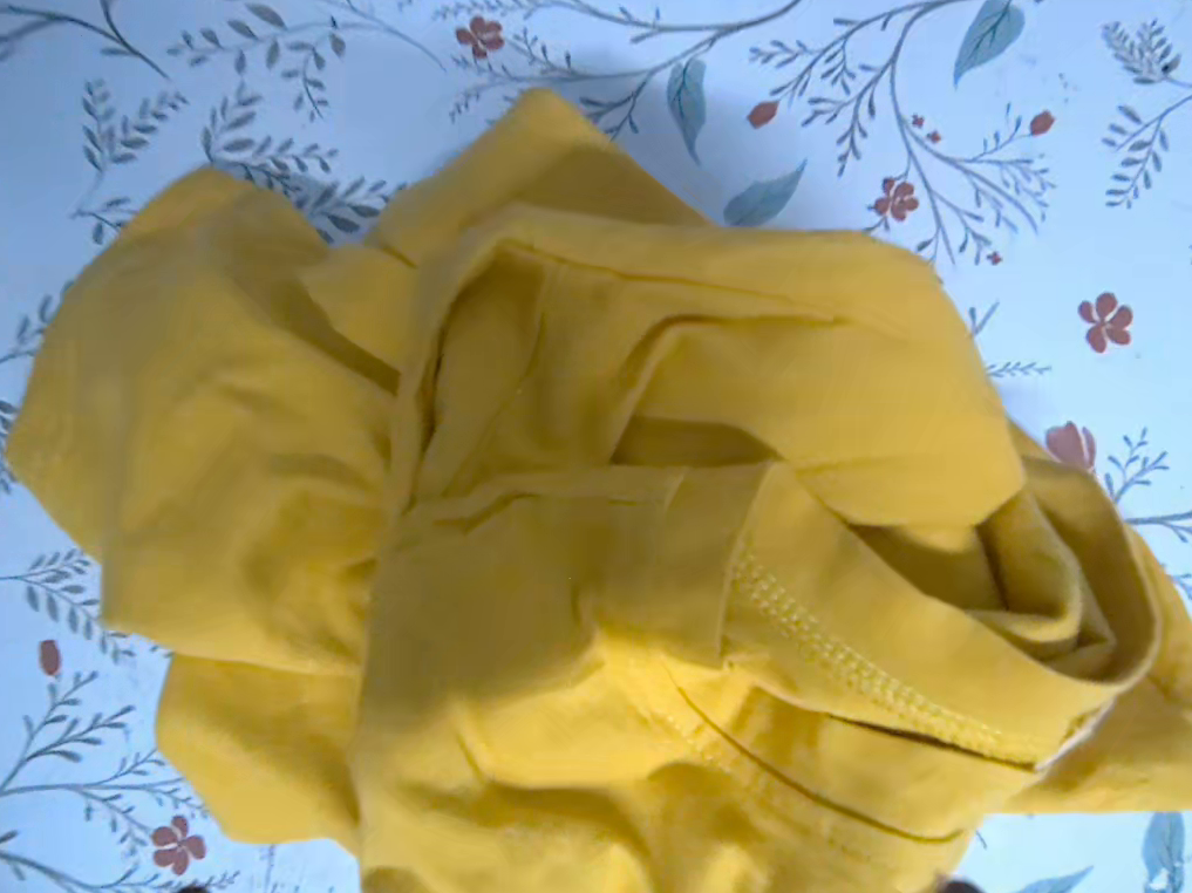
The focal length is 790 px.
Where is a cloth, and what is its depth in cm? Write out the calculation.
Location: (590, 536)
Edges: (359, 859), (945, 296)
Apparent span = sqrt((945 - 359)^2 + (859 - 296)^2) = 813 px
Actual span ≈ 15.1 cm
Depth = focal length * actual span / apparent span = 790 * 15.1 / 813 = 14.7 cm
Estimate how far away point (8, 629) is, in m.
0.23
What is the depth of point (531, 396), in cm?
15.8
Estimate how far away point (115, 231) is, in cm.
25.2
